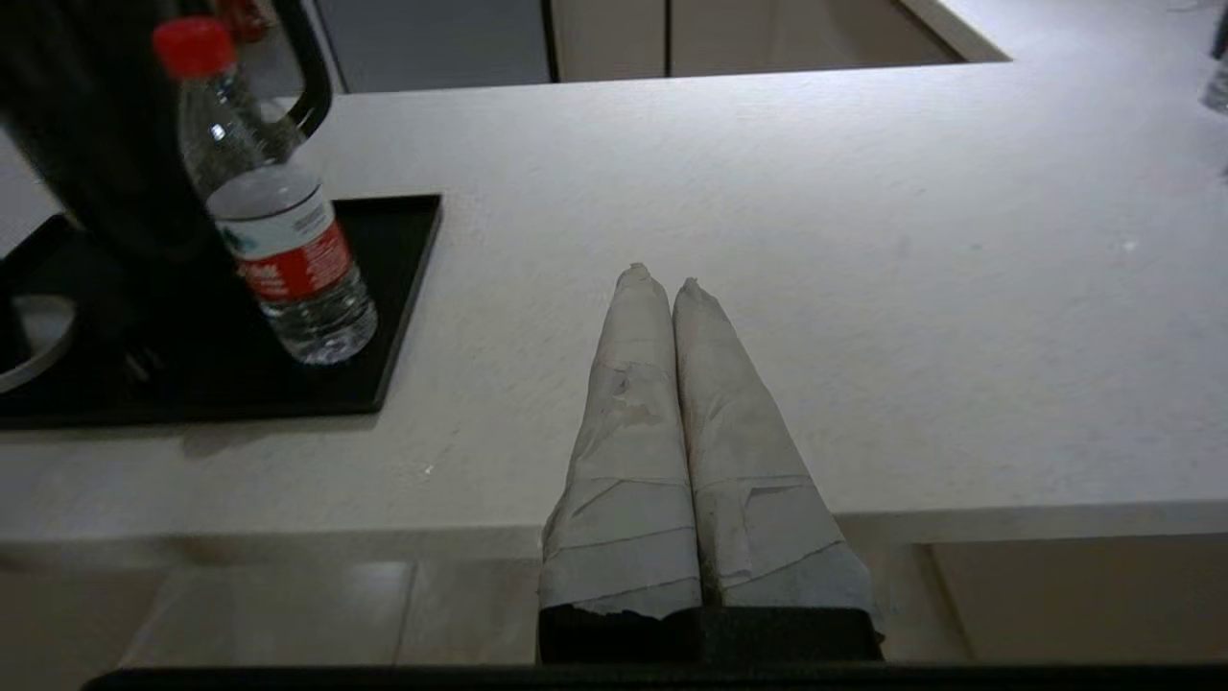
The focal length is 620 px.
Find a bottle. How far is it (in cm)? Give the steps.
Pixel: (253, 176)
Edge pixels: (210, 214), (308, 163)
Span in pixels = sqrt((308 - 210)^2 + (214 - 163)^2) = 110 px
Real span ≈ 5.6 cm
Distance = focal length * real span / span in pixels = 620 * 5.6 / 110 = 31.6 cm
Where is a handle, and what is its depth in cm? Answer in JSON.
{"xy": [309, 108], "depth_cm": 43.7}
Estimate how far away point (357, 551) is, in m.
0.320
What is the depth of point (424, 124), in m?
0.624
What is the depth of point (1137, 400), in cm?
36.7
